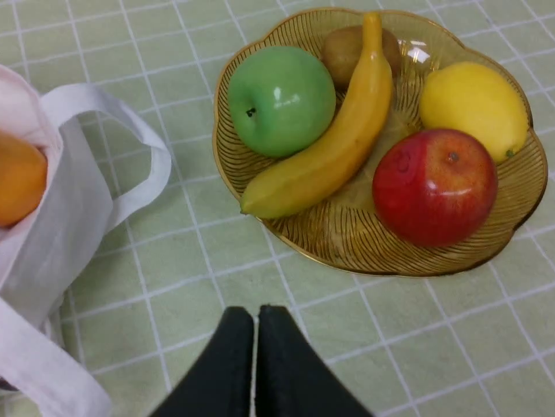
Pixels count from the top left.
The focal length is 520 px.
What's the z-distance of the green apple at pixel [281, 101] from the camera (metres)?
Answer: approx. 0.362 metres
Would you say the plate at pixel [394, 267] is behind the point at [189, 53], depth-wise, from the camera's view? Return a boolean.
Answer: false
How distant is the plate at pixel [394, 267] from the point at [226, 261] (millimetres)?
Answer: approx. 118 millimetres
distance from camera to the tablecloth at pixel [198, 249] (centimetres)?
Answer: approx. 37.5 centimetres
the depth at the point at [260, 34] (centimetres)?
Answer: approx. 49.0 centimetres
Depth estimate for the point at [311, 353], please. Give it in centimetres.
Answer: approx. 9.4 centimetres
